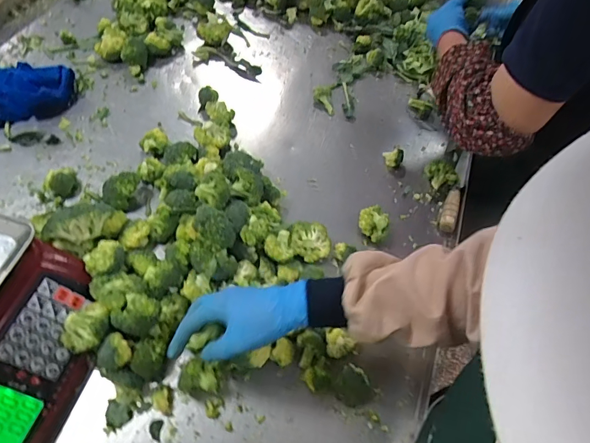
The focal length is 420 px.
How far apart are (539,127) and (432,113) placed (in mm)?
302

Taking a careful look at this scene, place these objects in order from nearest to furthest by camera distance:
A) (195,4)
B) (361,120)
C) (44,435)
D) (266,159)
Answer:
(44,435)
(266,159)
(361,120)
(195,4)

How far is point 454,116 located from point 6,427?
28.62 inches

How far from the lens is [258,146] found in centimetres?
78.7

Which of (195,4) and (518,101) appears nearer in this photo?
(518,101)

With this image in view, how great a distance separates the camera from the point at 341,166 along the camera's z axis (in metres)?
0.792

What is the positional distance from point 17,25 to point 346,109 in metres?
0.770

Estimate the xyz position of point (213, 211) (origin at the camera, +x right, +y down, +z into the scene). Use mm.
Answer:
(-119, -15, 622)

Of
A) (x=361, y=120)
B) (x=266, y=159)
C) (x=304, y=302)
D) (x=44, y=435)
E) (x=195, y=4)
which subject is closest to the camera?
(x=304, y=302)

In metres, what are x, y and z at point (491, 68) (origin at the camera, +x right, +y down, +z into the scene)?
(0.286, -0.222, 0.617)

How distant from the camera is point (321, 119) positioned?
2.801 feet

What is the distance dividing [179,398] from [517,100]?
596 mm

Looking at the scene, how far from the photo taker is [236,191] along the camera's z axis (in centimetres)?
68.3

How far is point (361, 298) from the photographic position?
1.412 feet

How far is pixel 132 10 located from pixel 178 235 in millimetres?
580

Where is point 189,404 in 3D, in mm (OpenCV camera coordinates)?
(-141, 245, 568)

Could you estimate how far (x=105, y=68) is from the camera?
0.895 metres

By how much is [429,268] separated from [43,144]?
71.9 centimetres

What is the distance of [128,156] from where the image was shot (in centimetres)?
79.1

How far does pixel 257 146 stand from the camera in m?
0.788

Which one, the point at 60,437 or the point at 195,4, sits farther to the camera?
the point at 195,4

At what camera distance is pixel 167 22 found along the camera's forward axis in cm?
92.4
